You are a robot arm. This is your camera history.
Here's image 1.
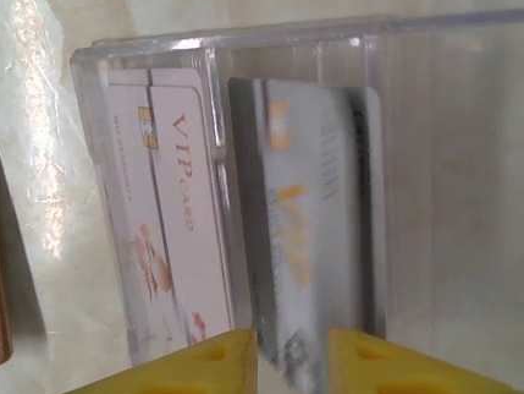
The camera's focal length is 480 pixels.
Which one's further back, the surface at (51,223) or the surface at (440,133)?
surface at (51,223)
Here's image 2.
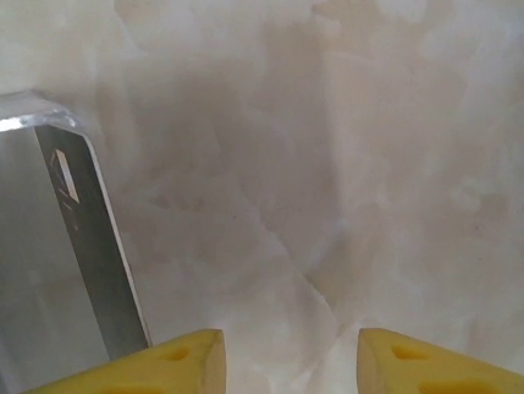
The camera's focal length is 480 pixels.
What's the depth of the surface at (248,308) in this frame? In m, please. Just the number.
0.181
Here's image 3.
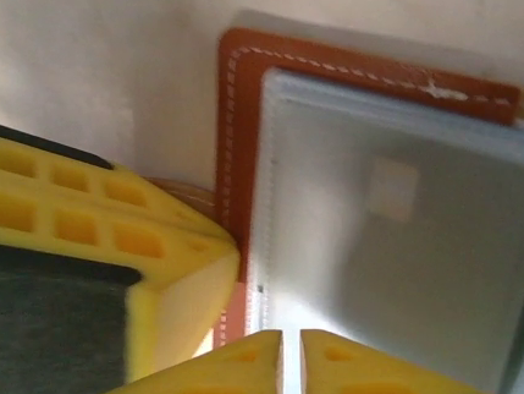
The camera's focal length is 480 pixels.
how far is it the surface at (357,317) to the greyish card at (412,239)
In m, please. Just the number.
0.024
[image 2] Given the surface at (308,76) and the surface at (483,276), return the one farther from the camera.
surface at (483,276)
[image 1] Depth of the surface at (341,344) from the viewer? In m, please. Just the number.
0.082
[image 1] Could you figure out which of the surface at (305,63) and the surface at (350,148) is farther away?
surface at (305,63)
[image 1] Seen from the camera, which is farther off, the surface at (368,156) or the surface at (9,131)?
surface at (9,131)
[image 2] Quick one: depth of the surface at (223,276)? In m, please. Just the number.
0.175
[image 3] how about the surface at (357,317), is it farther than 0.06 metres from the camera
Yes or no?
yes
